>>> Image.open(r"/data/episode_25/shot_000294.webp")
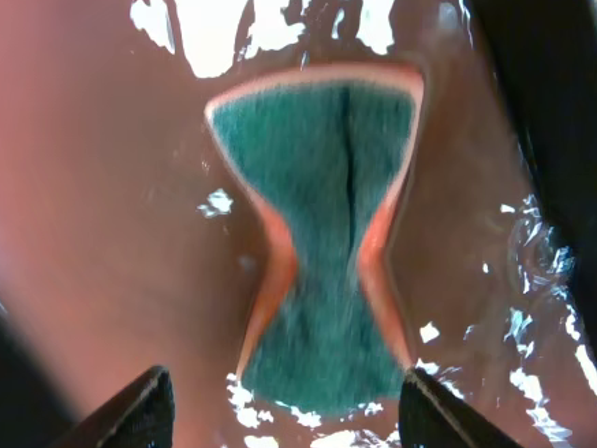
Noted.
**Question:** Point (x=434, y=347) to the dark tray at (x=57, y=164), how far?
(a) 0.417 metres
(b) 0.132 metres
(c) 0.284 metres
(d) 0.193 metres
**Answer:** b

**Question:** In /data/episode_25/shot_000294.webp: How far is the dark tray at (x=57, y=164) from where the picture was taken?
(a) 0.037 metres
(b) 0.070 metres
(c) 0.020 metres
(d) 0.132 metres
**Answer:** d

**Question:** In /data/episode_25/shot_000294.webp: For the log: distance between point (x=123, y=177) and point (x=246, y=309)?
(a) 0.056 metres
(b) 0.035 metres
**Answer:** a

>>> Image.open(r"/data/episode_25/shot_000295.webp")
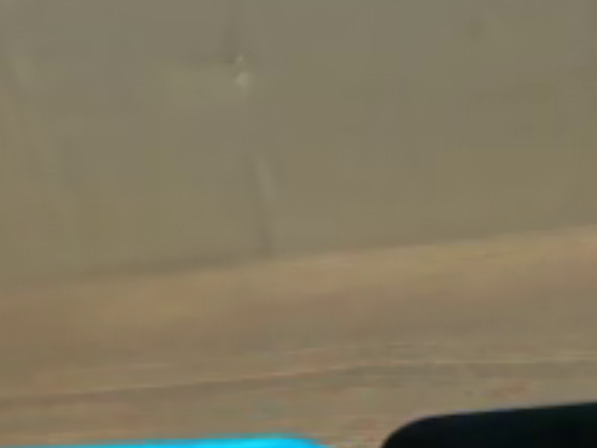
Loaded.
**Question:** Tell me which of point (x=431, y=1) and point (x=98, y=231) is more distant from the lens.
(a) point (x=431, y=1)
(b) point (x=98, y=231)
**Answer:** b

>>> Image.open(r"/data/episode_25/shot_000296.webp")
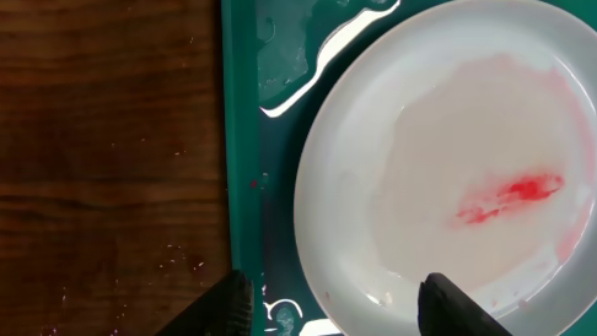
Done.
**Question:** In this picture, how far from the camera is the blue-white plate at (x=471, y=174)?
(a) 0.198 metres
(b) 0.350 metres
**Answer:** a

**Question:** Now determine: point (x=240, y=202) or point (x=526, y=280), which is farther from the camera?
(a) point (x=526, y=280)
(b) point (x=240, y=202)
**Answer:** a

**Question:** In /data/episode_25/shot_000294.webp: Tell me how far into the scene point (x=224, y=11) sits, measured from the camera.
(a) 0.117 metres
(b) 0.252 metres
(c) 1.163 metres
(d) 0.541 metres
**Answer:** a

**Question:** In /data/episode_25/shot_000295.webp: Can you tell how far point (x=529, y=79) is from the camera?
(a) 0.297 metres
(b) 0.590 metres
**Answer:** b

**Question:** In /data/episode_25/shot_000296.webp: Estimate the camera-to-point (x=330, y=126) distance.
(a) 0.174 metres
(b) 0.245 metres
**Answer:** a

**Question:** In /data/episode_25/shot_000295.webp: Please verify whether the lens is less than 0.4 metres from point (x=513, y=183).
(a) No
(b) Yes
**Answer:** a

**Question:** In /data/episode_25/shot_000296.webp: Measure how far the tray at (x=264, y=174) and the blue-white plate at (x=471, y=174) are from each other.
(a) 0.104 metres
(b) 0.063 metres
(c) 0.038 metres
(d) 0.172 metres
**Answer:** a

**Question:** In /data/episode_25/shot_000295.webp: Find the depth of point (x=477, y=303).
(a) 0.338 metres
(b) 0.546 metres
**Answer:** b

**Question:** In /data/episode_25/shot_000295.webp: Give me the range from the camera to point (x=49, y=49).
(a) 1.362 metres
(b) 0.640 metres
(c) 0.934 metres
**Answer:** b

